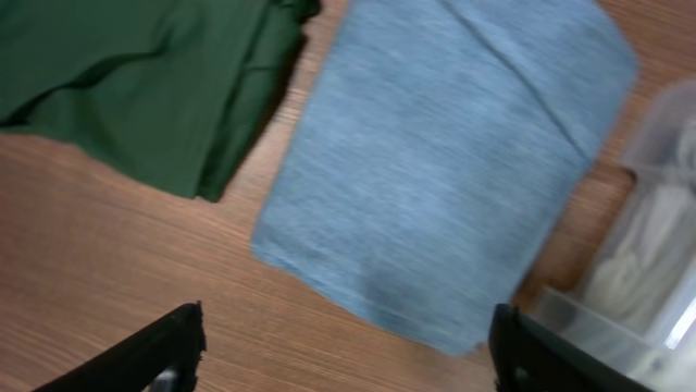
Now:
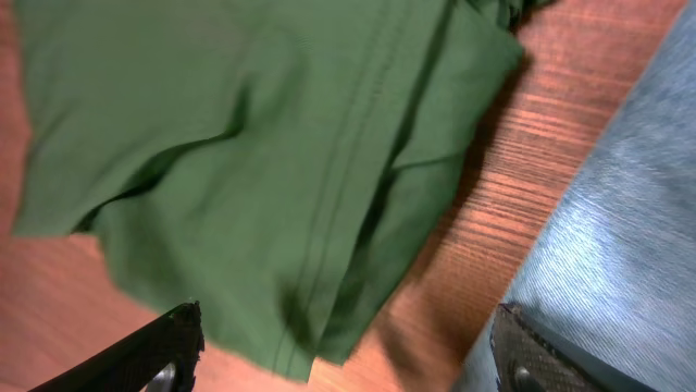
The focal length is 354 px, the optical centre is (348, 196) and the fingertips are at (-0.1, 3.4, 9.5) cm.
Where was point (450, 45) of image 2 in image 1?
[270, 20]
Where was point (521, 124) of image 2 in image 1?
[305, 66]
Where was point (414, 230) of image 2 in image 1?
[254, 104]
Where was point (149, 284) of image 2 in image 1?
[91, 140]
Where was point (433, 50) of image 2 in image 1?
[262, 21]
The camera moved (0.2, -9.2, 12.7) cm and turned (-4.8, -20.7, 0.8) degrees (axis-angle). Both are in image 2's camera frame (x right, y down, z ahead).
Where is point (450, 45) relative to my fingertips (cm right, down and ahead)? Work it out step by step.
Match in image 1: (270, 20)
Lens distortion: small
With the camera's turn undone = (270, 20) rotated by (4.8, 20.7, -0.8) degrees = (396, -16)
Disparity in y = -16 - 45 = -61 px
Pixels from centre = -16 - 196 = -212 px
Depth = (focal length × move down - pixels from centre × move ahead) / disparity = (354 × (-9.2) - (-212) × 12.7) / (-61) = (-3256.8 - (-2692.4)) / (-61) = -564.4 / (-61) = 9.3 cm
Right of the camera = (x - centre x) × depth / focal length = (450 - 348) × 9.3 / 354 = 2.7 cm
Down from the camera = (y - centre y) × depth / focal length = (45 - 196) × 9.3 / 354 = -4.0 cm
From the fingertips = (right, down, depth) - fingertips = (2.7, -4.0, 9.3) - (-0.1, 3.4, 9.5) = (2.8, -7.4, -0.2) cm
Between the fingers? no
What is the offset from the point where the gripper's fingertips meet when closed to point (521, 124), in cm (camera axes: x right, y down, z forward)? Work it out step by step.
Match in image 1: (305, 66)
Lens distortion: small
With the camera's turn undone = (305, 66) rotated by (4.8, 20.7, -0.8) degrees = (433, 27)
Disparity in y = 27 - 124 = -97 px
Pixels from centre = 27 - 196 = -169 px
Depth = (focal length × move down - pixels from centre × move ahead) / disparity = (354 × (-9.2) - (-169) × 12.7) / (-97) = (-3256.8 - (-2146.3)) / (-97) = -1110.5 / (-97) = 11.4 cm
Right of the camera = (x - centre x) × depth / focal length = (521 - 348) × 11.4 / 354 = 5.6 cm
Down from the camera = (y - centre y) × depth / focal length = (124 - 196) × 11.4 / 354 = -2.3 cm
From the fingertips = (right, down, depth) - fingertips = (5.6, -2.3, 11.4) - (-0.1, 3.4, 9.5) = (5.7, -5.7, 1.9) cm
Between the fingers? no
